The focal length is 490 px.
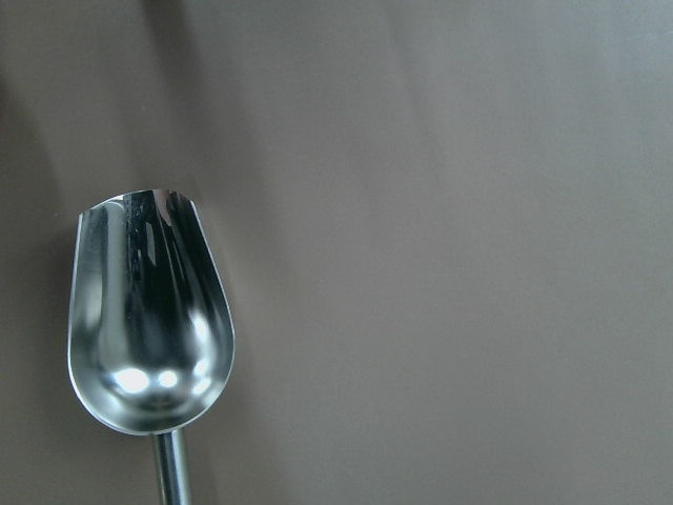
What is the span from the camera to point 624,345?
1.161 feet

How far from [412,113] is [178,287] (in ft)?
0.64

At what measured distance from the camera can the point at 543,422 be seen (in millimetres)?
353

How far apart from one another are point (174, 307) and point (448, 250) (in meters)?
0.19

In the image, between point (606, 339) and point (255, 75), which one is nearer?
point (255, 75)

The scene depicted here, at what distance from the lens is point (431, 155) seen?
335 millimetres

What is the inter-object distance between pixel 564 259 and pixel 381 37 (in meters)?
0.20

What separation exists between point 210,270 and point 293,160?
0.301 feet

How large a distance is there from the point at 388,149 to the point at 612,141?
16.0cm

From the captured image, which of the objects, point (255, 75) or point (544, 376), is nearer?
point (255, 75)

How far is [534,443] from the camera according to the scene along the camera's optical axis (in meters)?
0.35

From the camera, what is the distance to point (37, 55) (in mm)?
313

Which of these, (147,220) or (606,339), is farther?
(606,339)

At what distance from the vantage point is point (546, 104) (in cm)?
33.8

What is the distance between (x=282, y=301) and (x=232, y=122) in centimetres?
12.5

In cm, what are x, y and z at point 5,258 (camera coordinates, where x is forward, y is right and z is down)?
(31.9, -21.9, 0.5)

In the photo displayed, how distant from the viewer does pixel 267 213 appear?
1.081ft

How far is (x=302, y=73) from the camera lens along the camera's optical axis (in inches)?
12.81

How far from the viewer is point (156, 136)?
0.32m

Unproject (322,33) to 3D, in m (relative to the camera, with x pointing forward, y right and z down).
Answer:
(0.324, -0.010, -0.145)

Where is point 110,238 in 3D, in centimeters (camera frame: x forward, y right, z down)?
(30.6, -14.3, -0.8)
